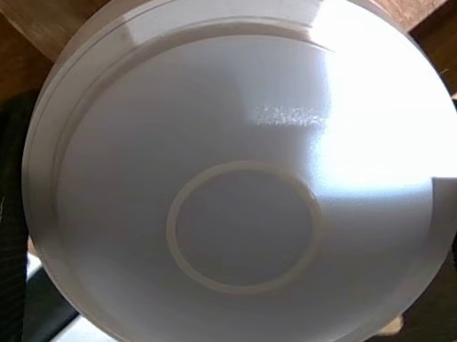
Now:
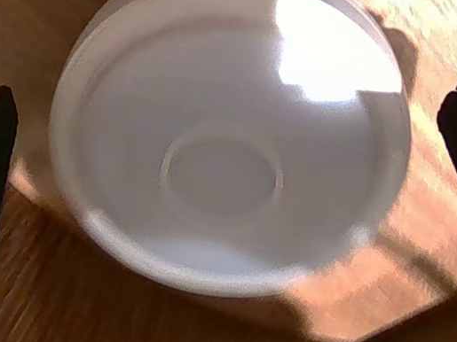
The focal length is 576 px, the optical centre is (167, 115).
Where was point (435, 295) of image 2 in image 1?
hidden
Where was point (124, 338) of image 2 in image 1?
hidden
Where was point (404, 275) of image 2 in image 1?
hidden
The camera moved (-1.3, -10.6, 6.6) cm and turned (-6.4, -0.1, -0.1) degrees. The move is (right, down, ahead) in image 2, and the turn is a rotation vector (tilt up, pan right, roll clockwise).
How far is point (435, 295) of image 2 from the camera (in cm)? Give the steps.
In image 1: hidden, so can't triangulate
Estimated depth ~ 20.4 cm
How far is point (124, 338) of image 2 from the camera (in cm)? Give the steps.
In image 1: hidden, so can't triangulate
Estimated depth ~ 19.9 cm
